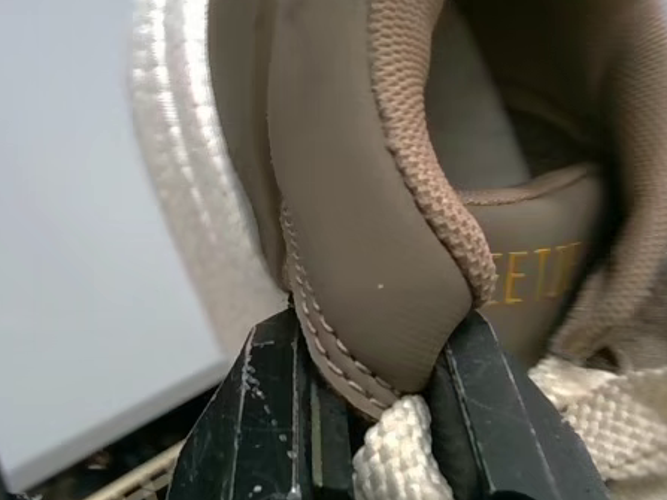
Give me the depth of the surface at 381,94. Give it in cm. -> 6.6 cm.
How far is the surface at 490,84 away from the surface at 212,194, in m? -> 0.054 m.
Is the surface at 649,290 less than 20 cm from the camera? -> Yes.
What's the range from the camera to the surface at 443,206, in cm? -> 6.4 cm.
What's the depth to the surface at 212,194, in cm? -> 10.6 cm.
